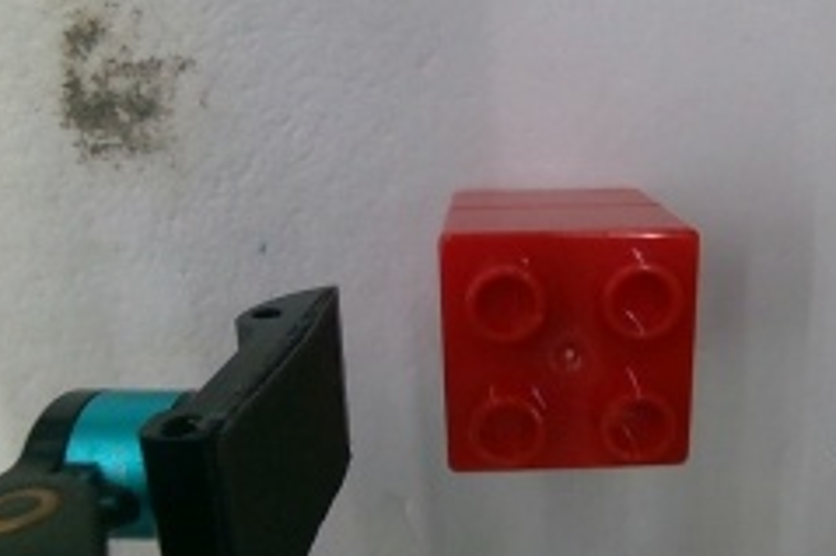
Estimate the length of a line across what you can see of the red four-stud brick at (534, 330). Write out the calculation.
True size ≈ 3.0 cm
Edge pixels: (442, 330), (694, 330)
Size in the image = 694 - 442 = 252 px
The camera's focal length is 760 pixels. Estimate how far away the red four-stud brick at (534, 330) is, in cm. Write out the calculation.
Depth = focal length * true size / size in the image = 760 * 3.0 / 252 = 9.0 cm
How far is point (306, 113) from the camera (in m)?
0.122
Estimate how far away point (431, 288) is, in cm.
12.9
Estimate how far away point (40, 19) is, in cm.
11.8
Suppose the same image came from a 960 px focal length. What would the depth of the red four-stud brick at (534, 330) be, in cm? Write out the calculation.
Depth = focal length * true size / size in the image = 960 * 3.0 / 252 = 11.4 cm
